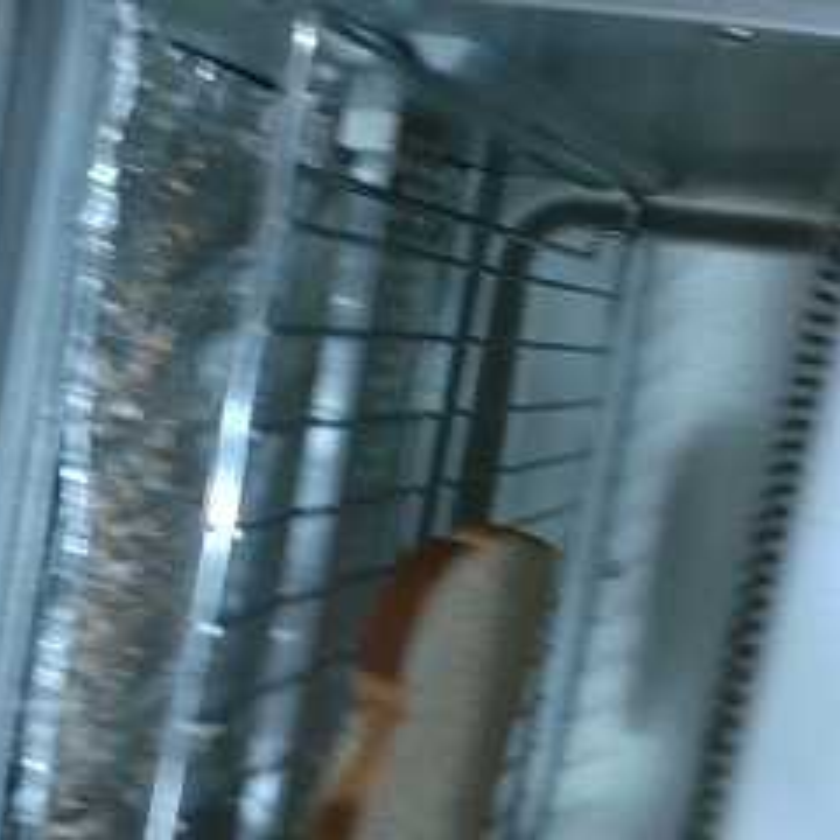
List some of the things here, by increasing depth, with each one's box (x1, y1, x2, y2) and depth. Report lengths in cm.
- crumb-covered aluminum foil: [14, 7, 273, 840], 24.8 cm
- white bread slice: [304, 525, 553, 840], 25.4 cm
- metal wire rack: [150, 24, 626, 840], 38.5 cm

